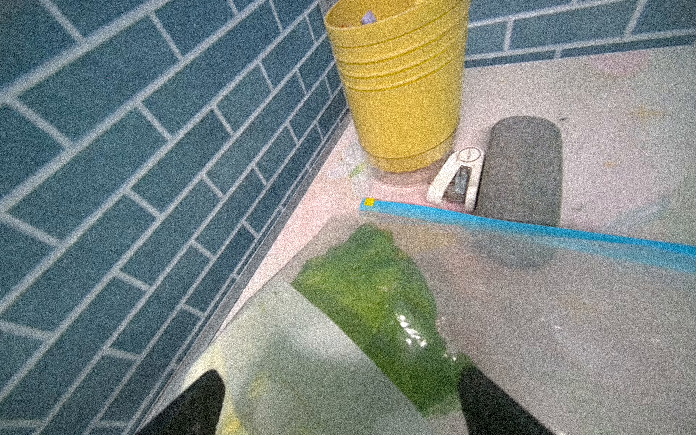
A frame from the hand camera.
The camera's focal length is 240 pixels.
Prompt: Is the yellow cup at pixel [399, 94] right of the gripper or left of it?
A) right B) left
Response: A

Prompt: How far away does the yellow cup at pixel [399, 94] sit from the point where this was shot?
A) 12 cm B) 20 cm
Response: B

